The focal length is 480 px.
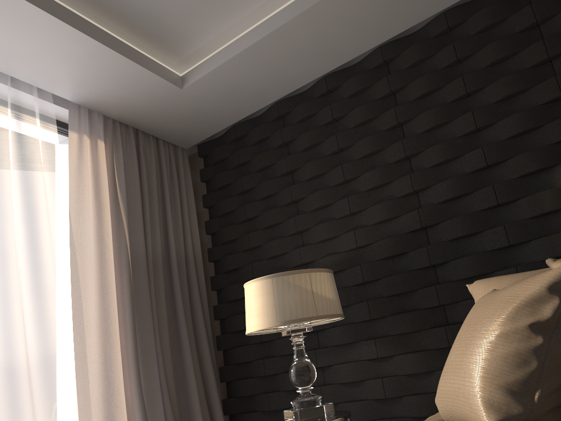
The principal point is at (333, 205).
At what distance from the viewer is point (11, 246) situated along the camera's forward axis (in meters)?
2.28

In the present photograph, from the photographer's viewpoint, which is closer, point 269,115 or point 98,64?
point 98,64

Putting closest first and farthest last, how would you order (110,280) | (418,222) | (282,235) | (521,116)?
(521,116), (418,222), (110,280), (282,235)

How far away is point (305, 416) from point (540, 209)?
1.37 metres

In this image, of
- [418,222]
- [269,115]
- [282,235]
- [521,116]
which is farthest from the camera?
[269,115]

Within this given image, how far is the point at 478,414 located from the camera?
1088mm

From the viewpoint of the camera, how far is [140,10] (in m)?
2.47

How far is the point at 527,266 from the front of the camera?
216 cm

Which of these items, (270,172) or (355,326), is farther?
(270,172)

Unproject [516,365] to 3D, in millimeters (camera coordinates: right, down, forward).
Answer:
(416, 365, 1097)

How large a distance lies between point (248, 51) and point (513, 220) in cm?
164

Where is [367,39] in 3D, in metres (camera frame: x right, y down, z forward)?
(0.19, -0.94, 2.72)

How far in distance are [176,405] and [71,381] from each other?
0.63 m

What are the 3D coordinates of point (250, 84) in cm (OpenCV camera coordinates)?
(-51, -74, 295)

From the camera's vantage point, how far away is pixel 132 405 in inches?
100.0

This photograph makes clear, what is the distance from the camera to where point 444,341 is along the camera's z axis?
233 cm

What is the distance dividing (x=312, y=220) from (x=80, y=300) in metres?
1.32

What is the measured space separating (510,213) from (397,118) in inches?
31.6

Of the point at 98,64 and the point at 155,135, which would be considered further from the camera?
the point at 155,135

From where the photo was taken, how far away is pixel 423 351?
95.0 inches

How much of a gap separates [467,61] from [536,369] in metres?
1.83

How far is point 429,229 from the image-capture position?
8.18 ft

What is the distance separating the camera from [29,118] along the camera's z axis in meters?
2.55
